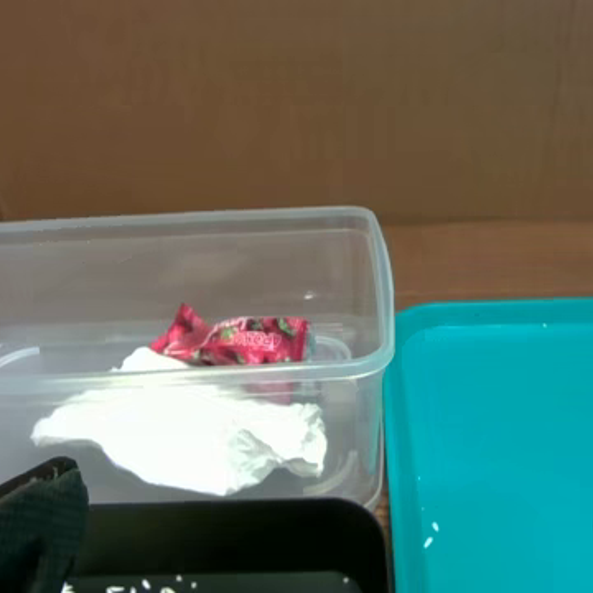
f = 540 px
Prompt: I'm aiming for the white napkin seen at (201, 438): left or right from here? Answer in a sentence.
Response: I'd say left.

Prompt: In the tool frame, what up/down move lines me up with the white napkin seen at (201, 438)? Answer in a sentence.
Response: The up/down move of the end effector in its own frame that lines it up with the white napkin seen at (201, 438) is 12.1 centimetres down.

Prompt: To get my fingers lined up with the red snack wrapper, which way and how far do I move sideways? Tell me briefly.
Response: For the red snack wrapper: 6.1 centimetres to the left.

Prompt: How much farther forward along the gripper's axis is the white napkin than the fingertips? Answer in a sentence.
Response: That'd be 15.2 centimetres.

